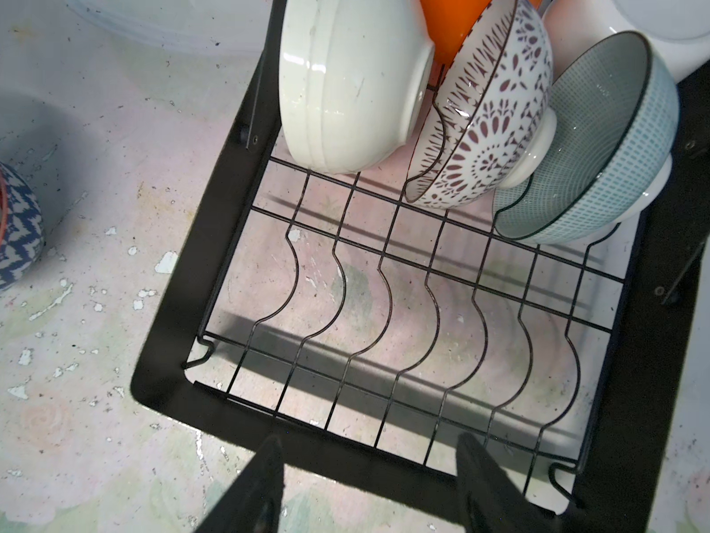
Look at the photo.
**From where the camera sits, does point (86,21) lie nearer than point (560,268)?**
no

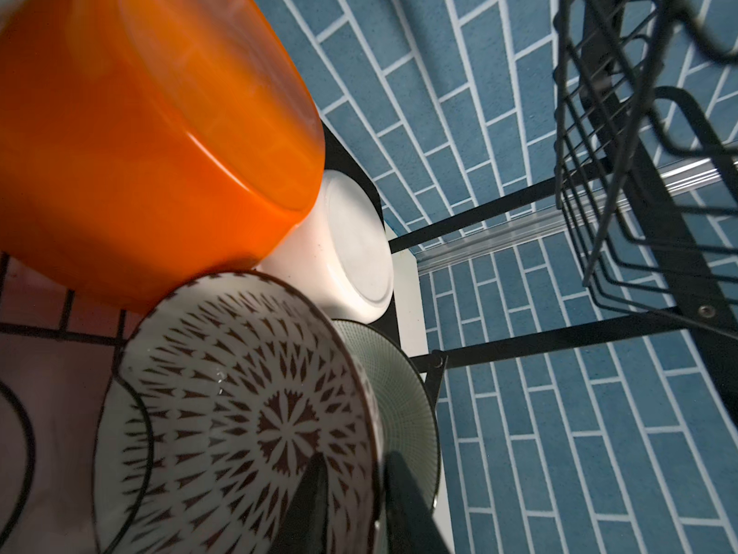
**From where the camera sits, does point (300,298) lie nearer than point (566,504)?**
yes

